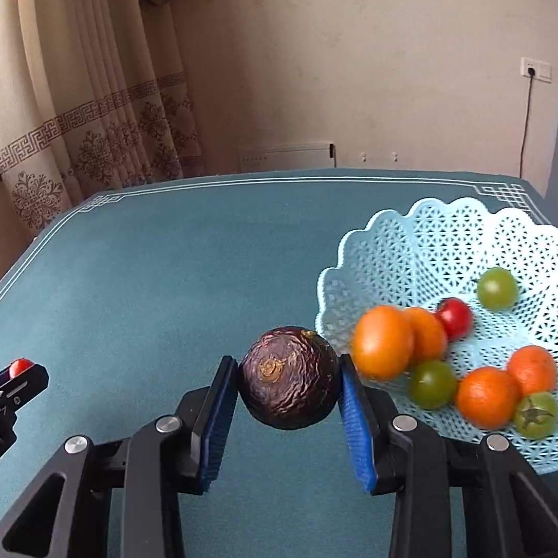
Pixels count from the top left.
If a tool sweeps the dark wrinkled round fruit at (290, 388) leftward in the camera image, does the dark wrinkled round fruit at (290, 388) get closer to the tomato at (453, 313)?
A. yes
B. no
-> B. no
If they were exactly equal in size, which would fill less of the frame: the tomato at (453, 313) or the dark wrinkled round fruit at (290, 388)?
A. the dark wrinkled round fruit
B. the tomato
-> B. the tomato
Suppose the robot spins its wrist half a turn around the camera's viewing axis. Would the tomato at (453, 313) then appear left or right of the dark wrinkled round fruit at (290, 388)?
A. left
B. right
-> A. left
Is the part of the pale blue lattice basket at (424, 256) lost if only the left half of the frame is kept?
A. yes
B. no
-> A. yes
If the robot turns its camera a little to the left, does the pale blue lattice basket at (424, 256) move toward the middle of the view?
A. yes
B. no
-> B. no
